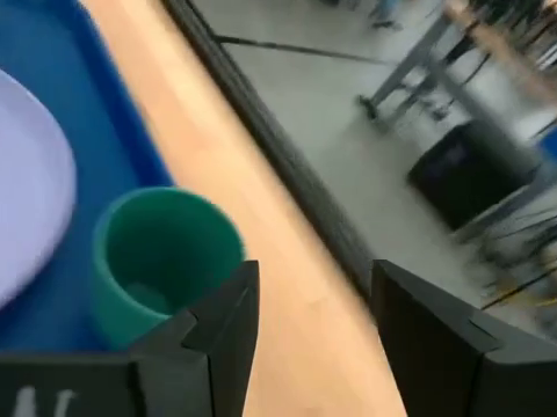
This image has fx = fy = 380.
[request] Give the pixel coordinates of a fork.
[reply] This photo doesn't show any fork.
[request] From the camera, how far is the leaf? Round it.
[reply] I can't find the leaf in this picture.
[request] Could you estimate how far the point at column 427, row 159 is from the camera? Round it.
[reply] 229 centimeters
